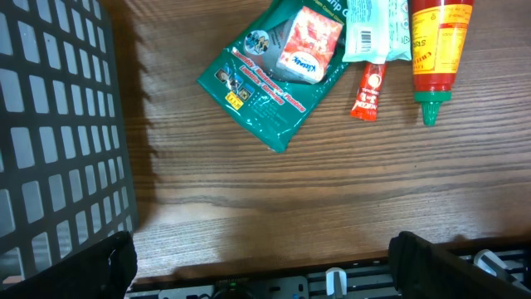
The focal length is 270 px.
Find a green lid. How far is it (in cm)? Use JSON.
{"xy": [430, 99], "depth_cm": 32.3}
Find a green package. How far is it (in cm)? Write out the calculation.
Pixel: (271, 75)
Edge pixels: (247, 27), (328, 89)
Span in pixels = √((328 − 247)² + (89 − 27)²) = 102 px
True span ≈ 12.5 cm
Depth = focal length × true span ÷ span in pixels = 270 × 12.5 ÷ 102 = 33.1 cm
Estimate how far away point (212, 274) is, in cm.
38.1
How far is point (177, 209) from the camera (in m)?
0.371
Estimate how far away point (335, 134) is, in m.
0.361
